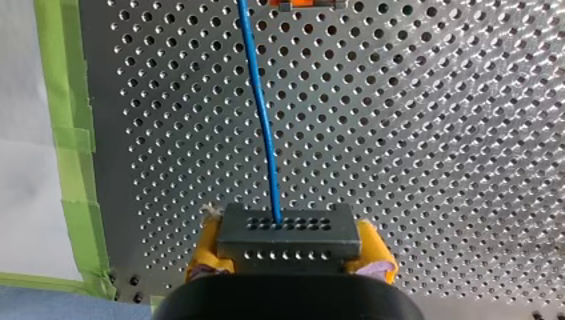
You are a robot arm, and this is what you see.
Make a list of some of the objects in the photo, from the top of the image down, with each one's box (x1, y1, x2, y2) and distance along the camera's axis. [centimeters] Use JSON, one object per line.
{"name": "perforated metal sheet", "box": [81, 0, 565, 308], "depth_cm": 37.9}
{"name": "white paper sheet", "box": [0, 0, 83, 280], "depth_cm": 48.4}
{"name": "orange plastic part", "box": [185, 216, 235, 283], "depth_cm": 12.7}
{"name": "orange plastic part", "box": [345, 220, 398, 284], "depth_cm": 12.9}
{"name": "green masking tape", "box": [151, 296, 164, 313], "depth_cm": 51.9}

